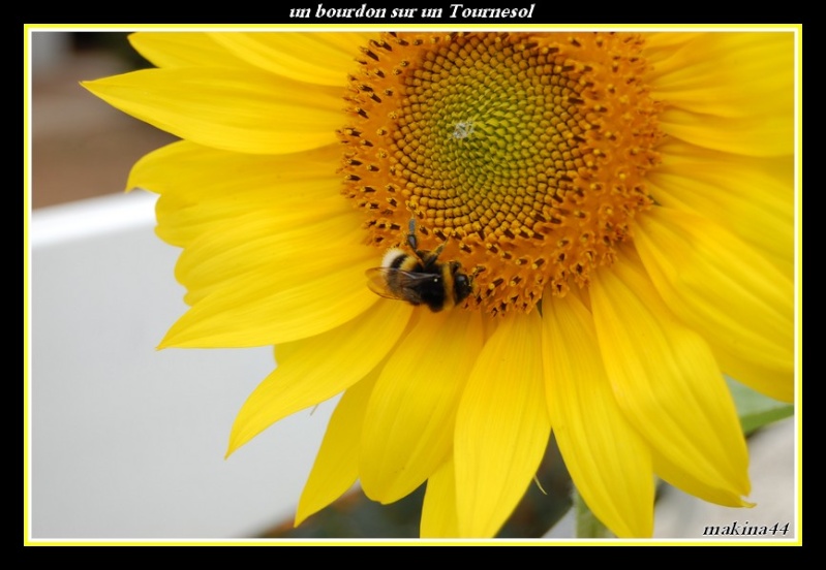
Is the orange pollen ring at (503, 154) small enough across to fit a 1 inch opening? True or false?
False.

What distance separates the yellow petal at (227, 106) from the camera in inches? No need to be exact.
11 inches.

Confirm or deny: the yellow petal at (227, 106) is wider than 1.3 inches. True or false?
False.

